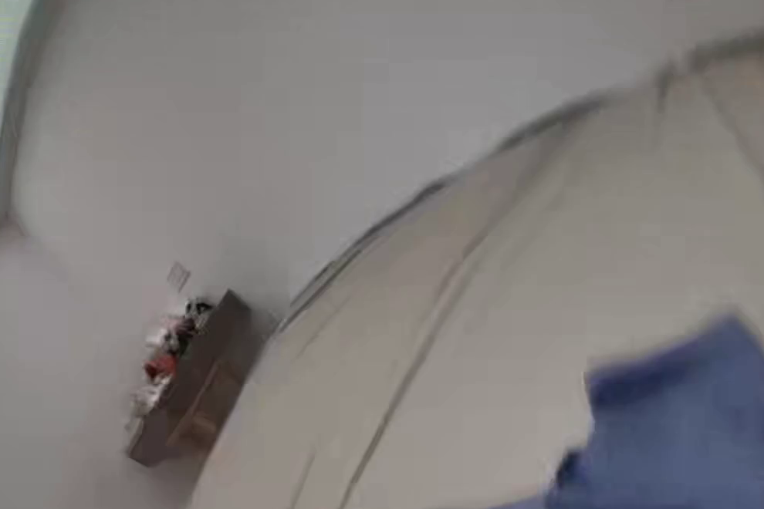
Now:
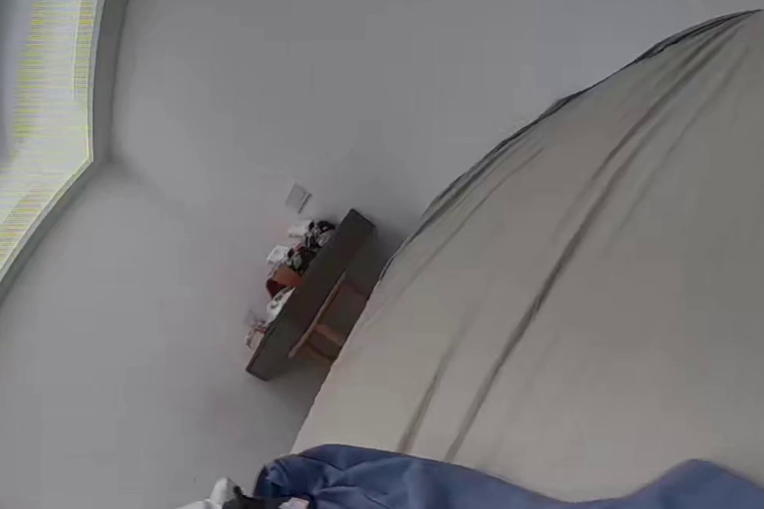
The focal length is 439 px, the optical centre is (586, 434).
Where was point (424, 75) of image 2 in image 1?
[308, 163]
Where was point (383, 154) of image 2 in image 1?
[263, 240]
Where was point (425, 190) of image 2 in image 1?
[301, 278]
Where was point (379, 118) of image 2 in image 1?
[261, 203]
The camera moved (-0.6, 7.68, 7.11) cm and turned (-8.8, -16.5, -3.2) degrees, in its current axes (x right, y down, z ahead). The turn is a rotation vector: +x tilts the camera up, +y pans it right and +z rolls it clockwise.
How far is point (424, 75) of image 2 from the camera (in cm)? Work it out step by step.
Same point in image 1: (308, 163)
Lens distortion: too large to triangulate
Depth ≈ 104.8 cm
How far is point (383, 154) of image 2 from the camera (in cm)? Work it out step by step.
Same point in image 1: (263, 240)
Lens distortion: too large to triangulate
Depth ≈ 135.6 cm
